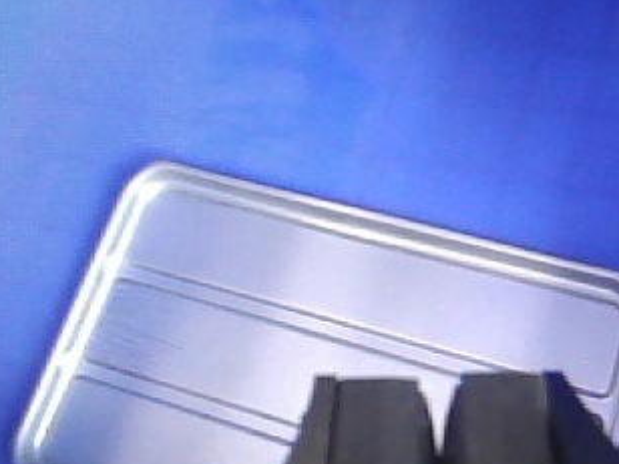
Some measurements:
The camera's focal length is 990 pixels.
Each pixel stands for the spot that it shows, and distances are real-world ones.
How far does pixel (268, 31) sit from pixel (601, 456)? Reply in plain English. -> The distance is about 37.6 cm.
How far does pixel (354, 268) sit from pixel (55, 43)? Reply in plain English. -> The distance is about 19.4 cm.
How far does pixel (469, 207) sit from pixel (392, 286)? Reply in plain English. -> The distance is about 4.4 cm.
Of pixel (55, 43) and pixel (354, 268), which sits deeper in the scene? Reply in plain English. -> Pixel (55, 43) lies farther out.
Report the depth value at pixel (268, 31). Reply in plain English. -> I'd estimate 44.7 cm.
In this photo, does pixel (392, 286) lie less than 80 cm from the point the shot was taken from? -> Yes
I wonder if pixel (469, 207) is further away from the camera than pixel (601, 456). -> Yes
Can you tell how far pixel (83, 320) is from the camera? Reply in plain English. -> Looks like 42.1 cm.
